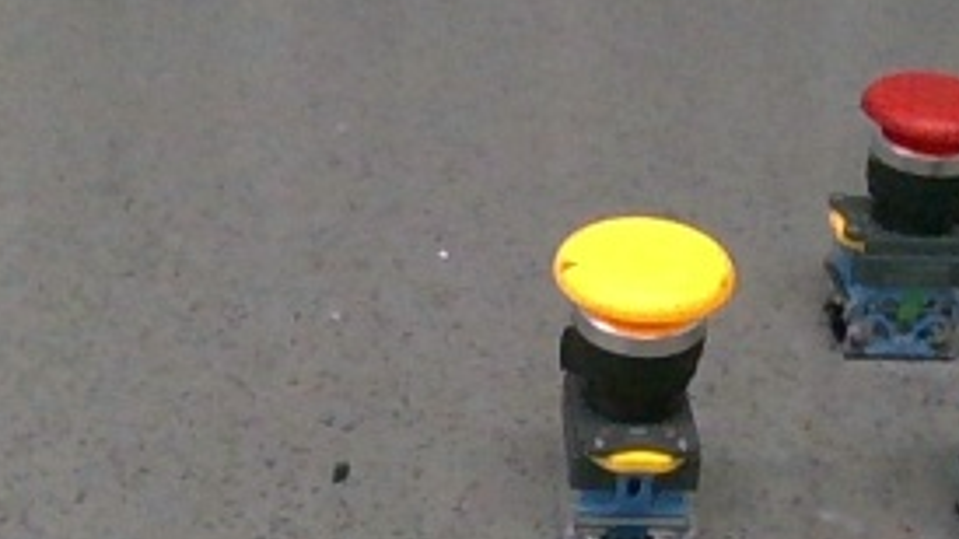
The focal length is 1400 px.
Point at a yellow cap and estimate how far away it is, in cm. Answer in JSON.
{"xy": [635, 271], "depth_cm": 29.5}
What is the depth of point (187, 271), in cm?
44.5
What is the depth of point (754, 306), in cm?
42.8
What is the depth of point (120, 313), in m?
0.42
